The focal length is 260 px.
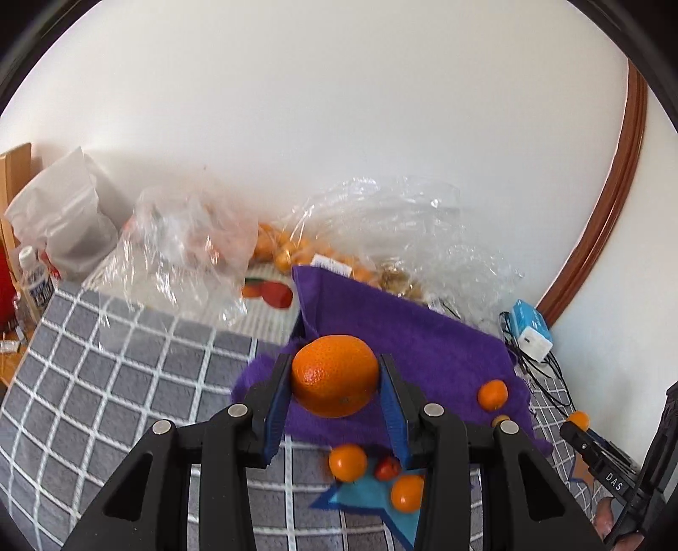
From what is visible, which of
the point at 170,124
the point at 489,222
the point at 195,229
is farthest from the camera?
the point at 489,222

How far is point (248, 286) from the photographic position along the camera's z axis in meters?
0.32

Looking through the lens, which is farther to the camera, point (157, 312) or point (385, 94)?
point (385, 94)

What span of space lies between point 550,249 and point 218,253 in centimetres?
69.8

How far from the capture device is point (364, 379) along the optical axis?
10.3cm

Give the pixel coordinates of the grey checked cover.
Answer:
[106,360]

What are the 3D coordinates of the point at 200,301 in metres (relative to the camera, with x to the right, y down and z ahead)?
(-0.140, 0.008, 0.246)

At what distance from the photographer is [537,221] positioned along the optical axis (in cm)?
43.5

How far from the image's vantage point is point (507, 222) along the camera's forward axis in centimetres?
43.8

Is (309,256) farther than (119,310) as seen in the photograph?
Yes

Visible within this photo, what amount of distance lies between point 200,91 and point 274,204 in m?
0.24

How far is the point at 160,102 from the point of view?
272mm

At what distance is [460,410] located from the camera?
0.885ft

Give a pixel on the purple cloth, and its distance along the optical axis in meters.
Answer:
(407, 339), 0.342 meters

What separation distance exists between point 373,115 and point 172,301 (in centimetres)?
37.5

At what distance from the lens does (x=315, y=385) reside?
0.10m

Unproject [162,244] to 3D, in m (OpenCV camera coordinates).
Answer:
(-0.193, -0.056, 0.243)

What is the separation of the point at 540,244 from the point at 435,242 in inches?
12.58

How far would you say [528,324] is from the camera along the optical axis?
0.43 metres
